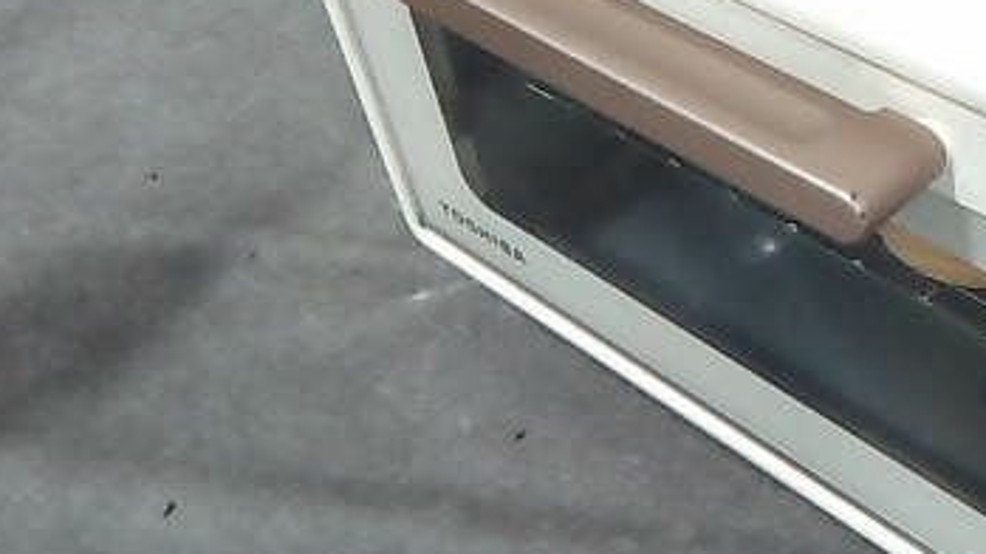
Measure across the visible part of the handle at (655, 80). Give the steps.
Physical span ≈ 2.5 cm
Edge pixels: (631, 128), (683, 25)
Span in pixels = √((683 - 631)² + (128 - 25)²) = 115 px
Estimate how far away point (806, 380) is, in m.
0.36
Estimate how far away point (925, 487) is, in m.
0.35
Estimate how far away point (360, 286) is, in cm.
50.1
